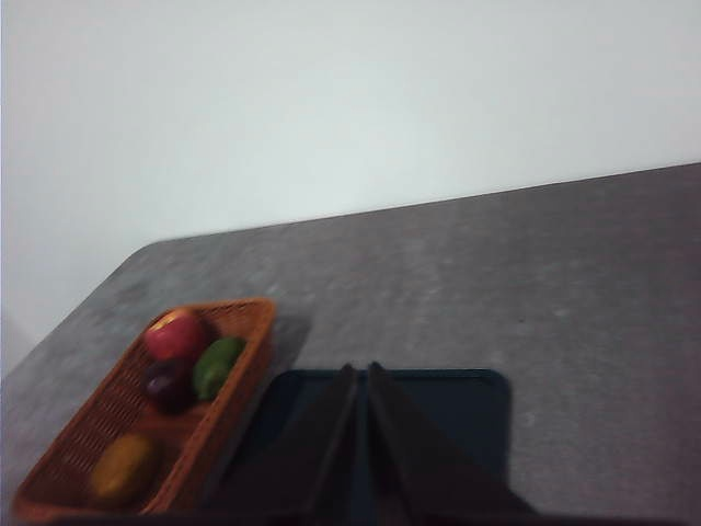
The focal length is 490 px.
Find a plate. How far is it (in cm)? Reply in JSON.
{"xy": [450, 404], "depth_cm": 47.0}
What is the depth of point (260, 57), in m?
0.753
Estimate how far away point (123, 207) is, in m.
1.014
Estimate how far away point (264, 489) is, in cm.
7.2
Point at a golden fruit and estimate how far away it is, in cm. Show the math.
Position in the image: (126, 466)
Edge pixels: (100, 456), (148, 486)
Size in the image = √((148 - 100)² + (486 - 456)²) = 57 px
Real size ≈ 5.7 cm
Depth = focal length · real size / size in the image = 490 · 5.7 / 57 = 49.0 cm
